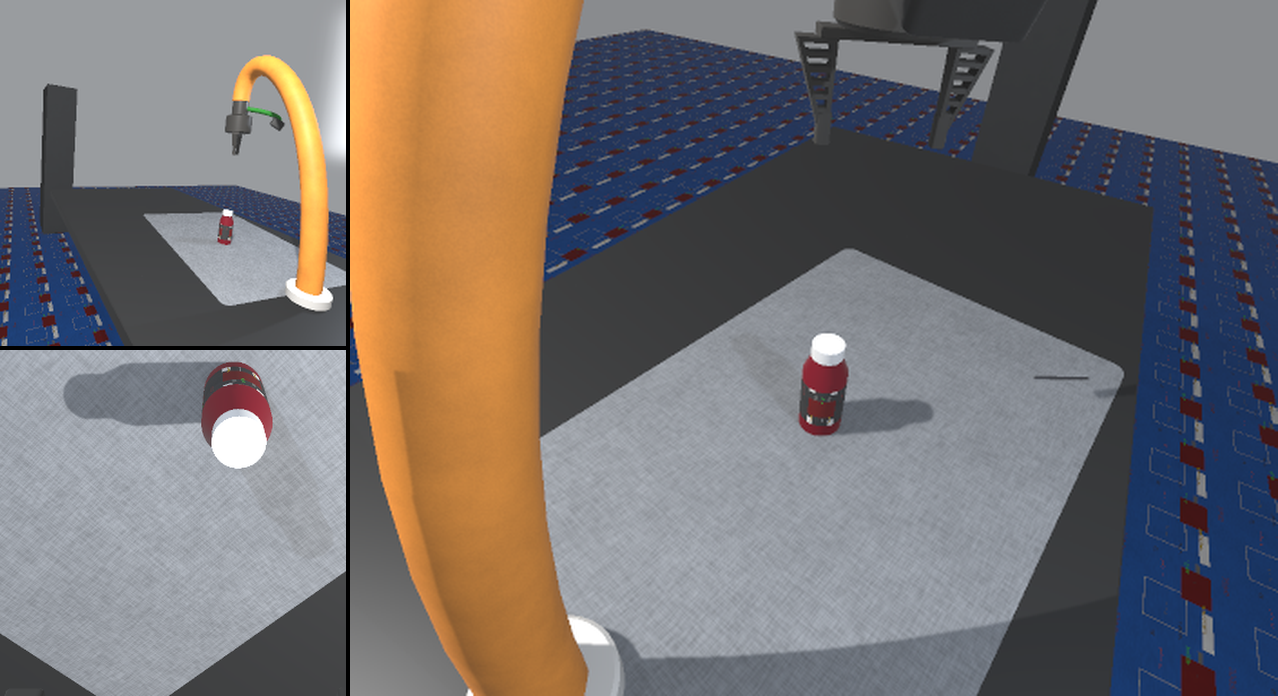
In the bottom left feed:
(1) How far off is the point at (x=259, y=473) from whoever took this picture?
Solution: Approximately 395 mm
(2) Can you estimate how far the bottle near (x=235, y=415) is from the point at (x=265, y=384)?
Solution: Approximately 102 mm
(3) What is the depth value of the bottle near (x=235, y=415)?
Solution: Approximately 273 mm
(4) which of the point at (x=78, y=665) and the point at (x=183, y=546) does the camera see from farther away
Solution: The point at (x=78, y=665)
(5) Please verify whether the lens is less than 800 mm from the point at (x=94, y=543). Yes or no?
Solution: Yes
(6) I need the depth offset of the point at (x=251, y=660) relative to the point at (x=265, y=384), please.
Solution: Approximately 134 mm
